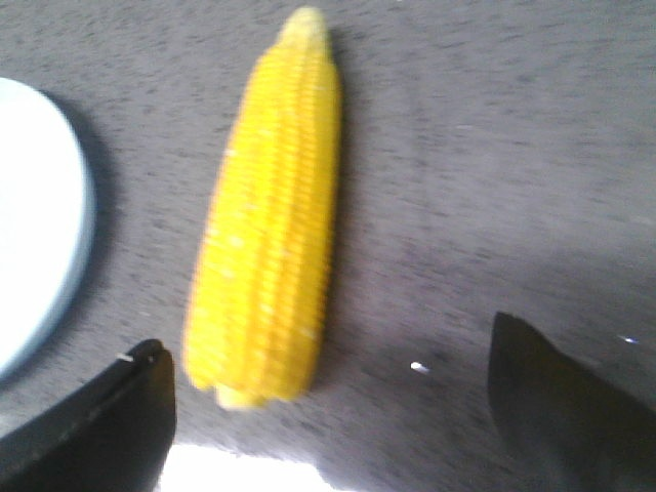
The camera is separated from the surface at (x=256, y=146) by 21 cm.
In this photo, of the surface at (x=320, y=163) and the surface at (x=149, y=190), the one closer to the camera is the surface at (x=320, y=163).
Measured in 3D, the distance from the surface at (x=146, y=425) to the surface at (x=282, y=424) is 12 cm.
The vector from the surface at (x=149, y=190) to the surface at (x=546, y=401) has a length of 23 cm.
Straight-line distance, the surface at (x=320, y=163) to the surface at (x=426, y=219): 6 cm.
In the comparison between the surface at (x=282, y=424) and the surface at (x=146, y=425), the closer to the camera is the surface at (x=146, y=425).
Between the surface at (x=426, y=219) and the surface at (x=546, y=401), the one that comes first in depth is the surface at (x=546, y=401).
